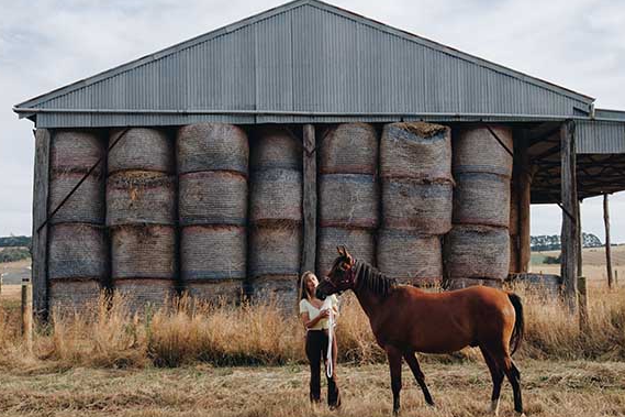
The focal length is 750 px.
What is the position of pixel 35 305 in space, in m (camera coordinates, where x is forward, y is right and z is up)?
(15.04, -5.52, -1.93)

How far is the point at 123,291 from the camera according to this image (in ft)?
48.2

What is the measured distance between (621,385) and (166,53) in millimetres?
10847

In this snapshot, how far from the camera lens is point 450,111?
51.3 ft

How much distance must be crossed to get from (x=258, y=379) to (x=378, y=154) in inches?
272

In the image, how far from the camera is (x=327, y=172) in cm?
1534

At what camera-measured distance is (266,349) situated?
10.9m

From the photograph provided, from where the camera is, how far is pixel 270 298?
14.7 meters

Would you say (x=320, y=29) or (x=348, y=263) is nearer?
(x=348, y=263)

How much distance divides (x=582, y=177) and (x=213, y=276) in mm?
12958

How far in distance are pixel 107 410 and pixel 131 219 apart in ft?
22.7

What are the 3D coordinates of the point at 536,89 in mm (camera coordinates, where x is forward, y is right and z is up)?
(15748, 4706, 2492)

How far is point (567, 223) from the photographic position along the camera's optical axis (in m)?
15.7

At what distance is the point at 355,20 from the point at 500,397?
390 inches

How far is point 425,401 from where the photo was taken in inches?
312

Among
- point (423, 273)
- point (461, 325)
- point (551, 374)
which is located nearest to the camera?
point (461, 325)

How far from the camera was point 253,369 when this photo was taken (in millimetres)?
10413

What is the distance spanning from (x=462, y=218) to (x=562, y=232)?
2.22 m

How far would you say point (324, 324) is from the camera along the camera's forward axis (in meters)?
8.11

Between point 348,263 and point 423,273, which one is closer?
point 348,263

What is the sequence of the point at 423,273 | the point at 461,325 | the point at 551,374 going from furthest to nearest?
the point at 423,273
the point at 551,374
the point at 461,325

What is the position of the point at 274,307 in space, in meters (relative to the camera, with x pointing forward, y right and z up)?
(12.84, -0.66, -1.69)

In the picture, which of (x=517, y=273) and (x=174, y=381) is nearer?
(x=174, y=381)
